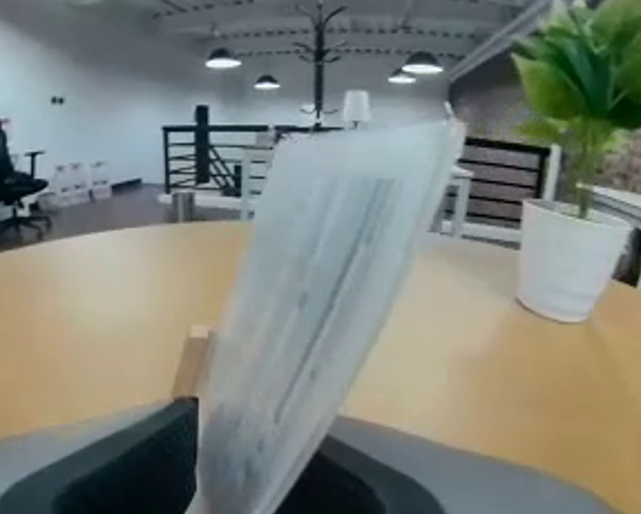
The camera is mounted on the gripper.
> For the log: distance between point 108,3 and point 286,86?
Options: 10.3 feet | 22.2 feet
10.3 feet
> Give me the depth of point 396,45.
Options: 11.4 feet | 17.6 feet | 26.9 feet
17.6 feet
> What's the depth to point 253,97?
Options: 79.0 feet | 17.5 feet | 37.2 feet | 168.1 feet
17.5 feet
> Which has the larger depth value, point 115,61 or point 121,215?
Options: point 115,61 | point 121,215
point 115,61
